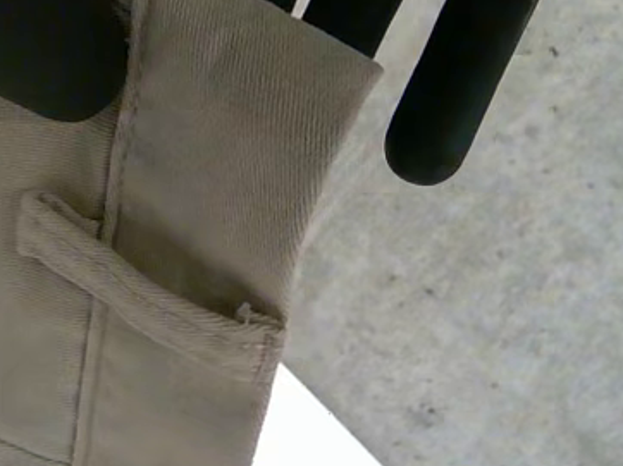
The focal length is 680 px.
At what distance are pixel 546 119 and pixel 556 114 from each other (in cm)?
1.0

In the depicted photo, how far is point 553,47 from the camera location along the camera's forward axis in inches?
26.48

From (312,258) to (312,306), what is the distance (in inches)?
2.06

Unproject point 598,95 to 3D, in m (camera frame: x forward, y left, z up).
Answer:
(0.662, -0.265, 0.130)

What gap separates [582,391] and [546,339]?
53 millimetres

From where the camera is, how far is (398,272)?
2.390 ft

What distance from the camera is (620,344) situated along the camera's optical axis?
66.5 centimetres

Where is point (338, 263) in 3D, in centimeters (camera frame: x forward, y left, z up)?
(74.9, -2.7, -3.2)

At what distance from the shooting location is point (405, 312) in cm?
72.7

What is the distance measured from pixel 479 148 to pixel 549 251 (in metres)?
0.117

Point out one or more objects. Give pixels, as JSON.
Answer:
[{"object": "waistband", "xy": [221, 148]}]

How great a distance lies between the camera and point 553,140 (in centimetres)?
67.6

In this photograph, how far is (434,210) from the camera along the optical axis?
0.714m

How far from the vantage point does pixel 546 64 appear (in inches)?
26.56

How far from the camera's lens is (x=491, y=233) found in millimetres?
697
